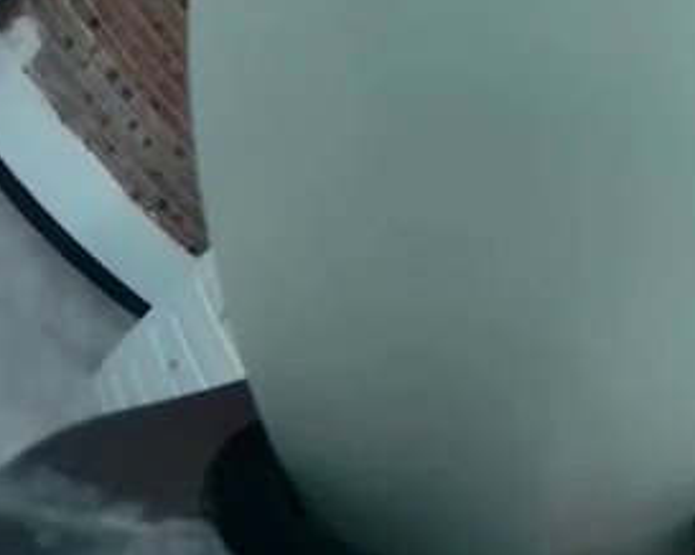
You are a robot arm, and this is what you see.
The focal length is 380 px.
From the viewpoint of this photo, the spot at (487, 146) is 47 millimeters away.
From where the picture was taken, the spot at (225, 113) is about 62 millimeters away.
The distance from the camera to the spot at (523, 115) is 43 millimeters.
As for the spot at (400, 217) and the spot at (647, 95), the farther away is the spot at (400, 217).
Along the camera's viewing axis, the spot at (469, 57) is 42 millimeters out.
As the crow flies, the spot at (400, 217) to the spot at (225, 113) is 33 millimeters.
